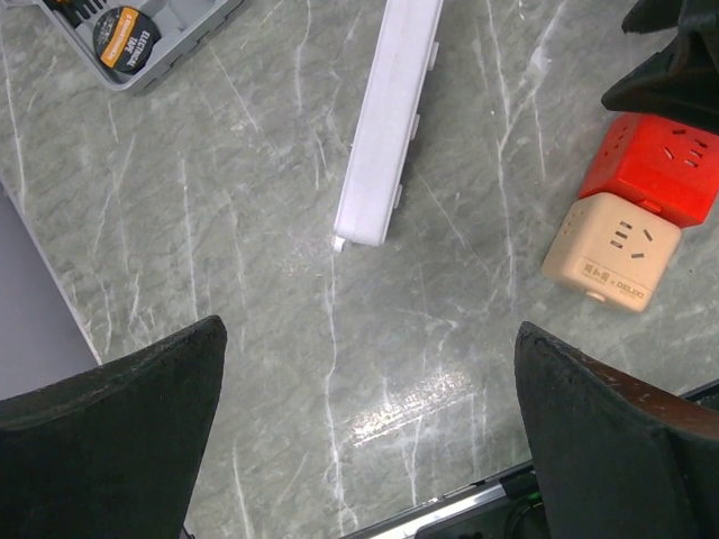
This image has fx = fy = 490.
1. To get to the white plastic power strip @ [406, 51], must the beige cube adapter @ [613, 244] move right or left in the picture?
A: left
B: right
A
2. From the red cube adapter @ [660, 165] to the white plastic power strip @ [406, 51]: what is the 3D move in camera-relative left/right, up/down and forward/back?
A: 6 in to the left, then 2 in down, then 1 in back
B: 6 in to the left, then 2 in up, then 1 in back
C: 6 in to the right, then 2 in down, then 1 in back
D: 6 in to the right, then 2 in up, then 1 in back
B
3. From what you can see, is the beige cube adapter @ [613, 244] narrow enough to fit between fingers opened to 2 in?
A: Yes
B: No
B
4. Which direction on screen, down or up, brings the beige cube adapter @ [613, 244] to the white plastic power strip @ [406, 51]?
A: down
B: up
B
